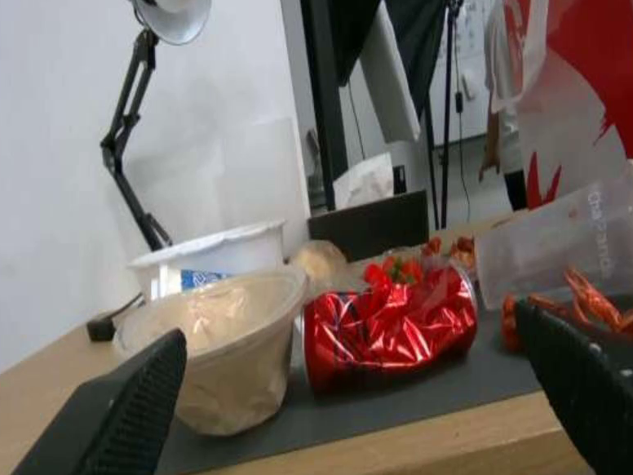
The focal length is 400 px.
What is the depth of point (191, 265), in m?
0.472
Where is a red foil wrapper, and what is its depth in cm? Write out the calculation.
Pixel: (391, 328)
Edge pixels: (304, 349), (476, 311)
Apparent size = √((476 - 304)² + (349 - 311)²) = 176 px
Real size ≈ 12.9 cm
Depth = focal length · real size / apparent size = 400 · 12.9 / 176 = 29.3 cm
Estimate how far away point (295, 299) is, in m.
0.261
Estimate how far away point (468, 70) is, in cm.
249.2
